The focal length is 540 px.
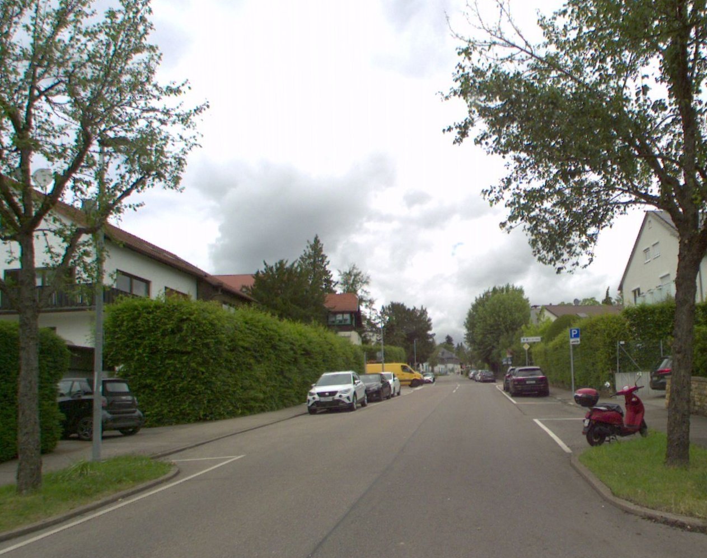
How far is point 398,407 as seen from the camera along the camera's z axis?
2031 cm

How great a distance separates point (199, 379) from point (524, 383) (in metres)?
14.4

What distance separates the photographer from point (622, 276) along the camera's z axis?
4257 cm

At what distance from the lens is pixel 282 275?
2305 inches

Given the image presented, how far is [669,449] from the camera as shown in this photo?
6.27 m

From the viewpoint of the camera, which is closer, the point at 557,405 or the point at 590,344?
the point at 557,405

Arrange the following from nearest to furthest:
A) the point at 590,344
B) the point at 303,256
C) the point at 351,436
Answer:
1. the point at 351,436
2. the point at 590,344
3. the point at 303,256

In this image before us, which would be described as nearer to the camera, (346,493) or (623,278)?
(346,493)

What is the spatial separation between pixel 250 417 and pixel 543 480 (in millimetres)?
14571

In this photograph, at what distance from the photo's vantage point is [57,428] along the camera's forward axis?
41.4 ft

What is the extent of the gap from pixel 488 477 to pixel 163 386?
572 inches

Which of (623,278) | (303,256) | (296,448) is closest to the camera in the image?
(296,448)

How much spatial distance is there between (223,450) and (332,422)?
4667 mm

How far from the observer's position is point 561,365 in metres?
29.9

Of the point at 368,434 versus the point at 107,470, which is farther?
the point at 368,434

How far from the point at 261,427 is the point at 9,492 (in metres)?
8.83

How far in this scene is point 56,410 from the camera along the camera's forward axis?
12.5 meters

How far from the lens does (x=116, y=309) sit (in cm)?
2013

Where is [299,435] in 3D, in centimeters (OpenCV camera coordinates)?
(-123, 374, 1328)

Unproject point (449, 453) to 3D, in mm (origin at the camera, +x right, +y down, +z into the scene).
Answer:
(1717, 3064, 9264)

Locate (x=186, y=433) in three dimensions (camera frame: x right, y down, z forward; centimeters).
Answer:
(-434, 416, 1547)

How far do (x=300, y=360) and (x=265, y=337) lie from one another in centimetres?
381

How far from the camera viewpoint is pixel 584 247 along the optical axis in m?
9.00
